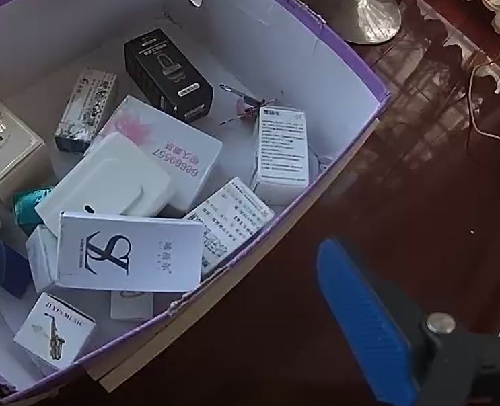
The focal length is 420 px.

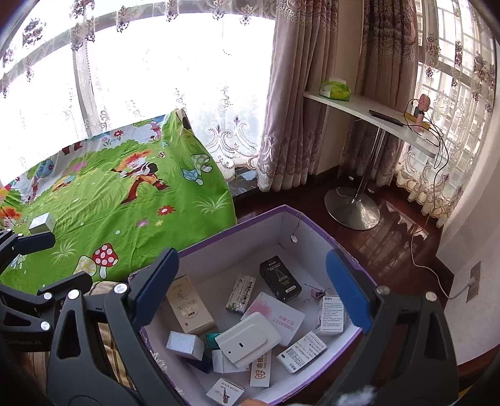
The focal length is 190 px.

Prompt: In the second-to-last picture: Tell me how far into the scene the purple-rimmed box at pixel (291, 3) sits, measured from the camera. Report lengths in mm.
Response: 287

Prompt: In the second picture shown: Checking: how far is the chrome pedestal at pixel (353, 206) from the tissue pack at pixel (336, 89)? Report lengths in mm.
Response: 794

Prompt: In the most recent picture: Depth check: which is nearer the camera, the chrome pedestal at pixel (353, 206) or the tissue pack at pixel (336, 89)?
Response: tissue pack

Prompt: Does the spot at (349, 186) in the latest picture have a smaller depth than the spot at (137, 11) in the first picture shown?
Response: No

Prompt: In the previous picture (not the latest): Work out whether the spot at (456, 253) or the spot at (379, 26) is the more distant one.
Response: spot at (379, 26)

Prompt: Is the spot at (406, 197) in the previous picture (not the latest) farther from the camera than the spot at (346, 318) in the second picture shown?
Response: Yes

